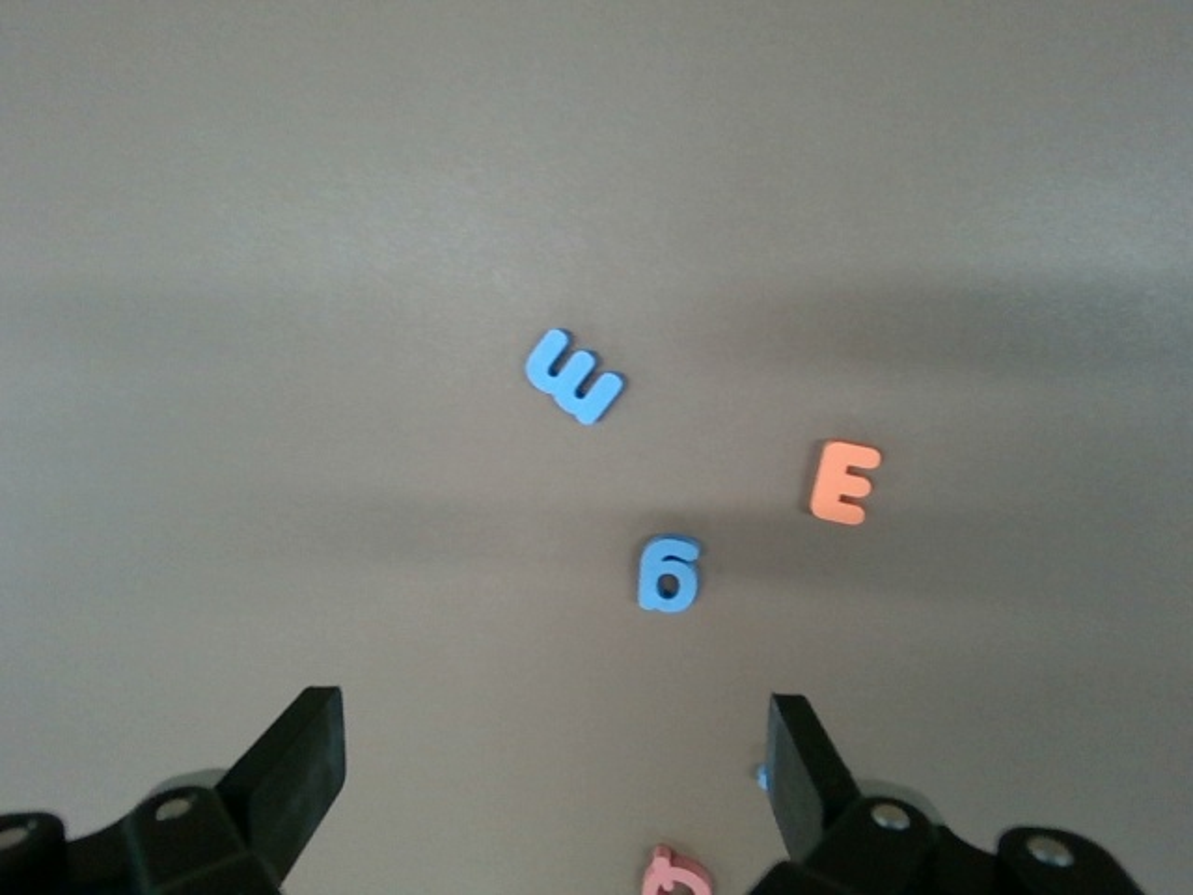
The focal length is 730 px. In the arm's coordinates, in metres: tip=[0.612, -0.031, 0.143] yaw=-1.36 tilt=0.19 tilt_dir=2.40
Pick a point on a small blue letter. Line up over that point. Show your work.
Small blue letter: at (673, 554)
Spot straight below the gripper: (631, 533)
Error right in the image ≈ 0.018 m
Error up in the image ≈ -0.006 m
Image right, in the arm's axes = (cos(yaw), sin(yaw)) = (cos(-1.36), sin(-1.36)) = (0.209, -0.978)
Image up, in the arm's axes = (-sin(yaw), cos(yaw)) = (0.978, 0.209)
Move = error right × image right + error up × image up = 0.018 × (0.209, -0.978) + (-0.006) × (0.978, 0.209) = (-0.002, -0.019) m
Target = tip + move = (0.612, -0.031) + (-0.002, -0.019) = (0.610, -0.050) m
Distance to move = √((-0.002)² + (-0.019)²) = 0.019 m
Lined up to begin with (within 0.02 m)? 0.019 < 0.02, so yes
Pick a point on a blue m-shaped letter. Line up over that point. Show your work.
Blue m-shaped letter: at (548, 377)
Spot straight below the gripper: (631, 533)
Error right in the image ≈ -0.032 m
Error up in the image ≈ 0.067 m
Image right, in the arm's axes = (cos(yaw), sin(yaw)) = (cos(-1.36), sin(-1.36)) = (0.209, -0.978)
Image up, in the arm's axes = (-sin(yaw), cos(yaw)) = (0.978, 0.209)
Move = error right × image right + error up × image up = -0.032 × (0.209, -0.978) + 0.067 × (0.978, 0.209) = (0.059, 0.045) m
Target = tip + move = (0.612, -0.031) + (0.059, 0.045) = (0.671, 0.014) m
Distance to move = √(0.059² + 0.045²) = 0.074 m
Lined up to begin with (within 0.02 m)? 0.074 ≥ 0.02, so no
